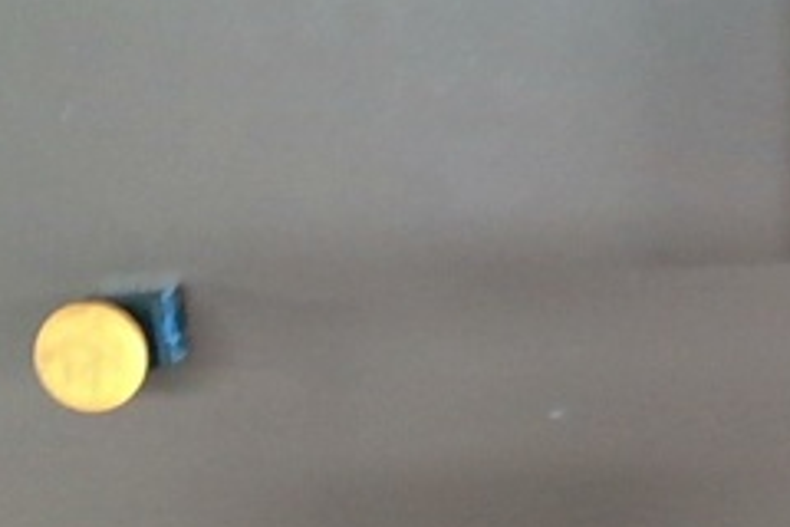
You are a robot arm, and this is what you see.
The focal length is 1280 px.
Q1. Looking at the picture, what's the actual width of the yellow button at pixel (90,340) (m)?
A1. ~0.039m

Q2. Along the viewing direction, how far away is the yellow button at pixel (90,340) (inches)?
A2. ~17.5in

